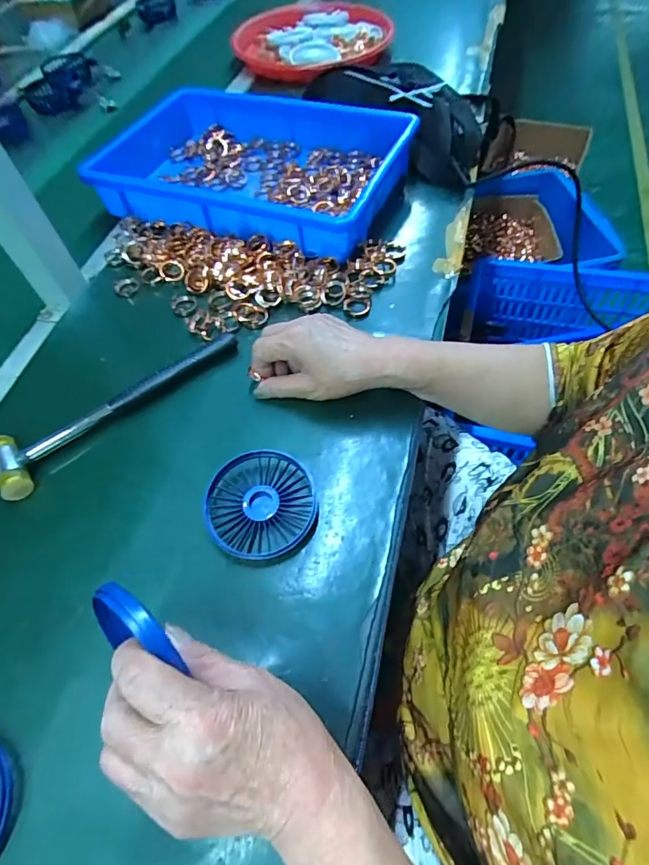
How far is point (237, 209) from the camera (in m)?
0.58
